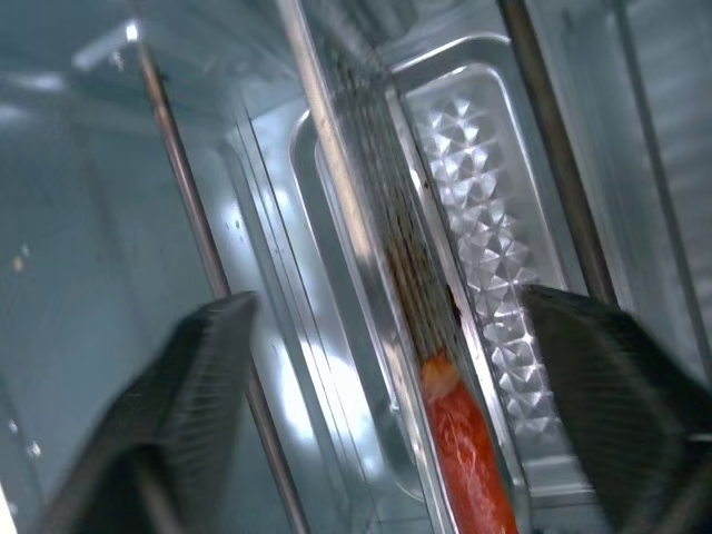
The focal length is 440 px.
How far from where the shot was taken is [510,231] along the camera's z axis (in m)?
0.28

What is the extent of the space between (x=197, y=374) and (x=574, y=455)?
75 mm

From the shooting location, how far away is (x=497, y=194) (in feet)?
0.92

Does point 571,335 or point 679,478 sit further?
point 571,335

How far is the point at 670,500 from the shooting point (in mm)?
61

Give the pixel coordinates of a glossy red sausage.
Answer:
[472, 467]

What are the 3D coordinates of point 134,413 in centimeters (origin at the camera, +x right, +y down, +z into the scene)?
(-3.1, 2.1, 6.3)

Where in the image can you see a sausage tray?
(444, 278)

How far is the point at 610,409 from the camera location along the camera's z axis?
7.1 cm

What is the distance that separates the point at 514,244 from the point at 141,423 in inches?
10.24

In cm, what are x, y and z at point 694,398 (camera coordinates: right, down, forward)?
(4.9, 1.9, 6.2)

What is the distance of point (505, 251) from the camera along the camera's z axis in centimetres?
28.3

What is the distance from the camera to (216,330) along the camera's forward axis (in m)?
0.08

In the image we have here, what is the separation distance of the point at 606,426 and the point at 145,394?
0.243 ft

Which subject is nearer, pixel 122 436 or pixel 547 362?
pixel 122 436

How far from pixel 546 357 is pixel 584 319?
20 millimetres

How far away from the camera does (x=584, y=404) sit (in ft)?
0.26

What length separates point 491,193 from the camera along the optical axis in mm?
282
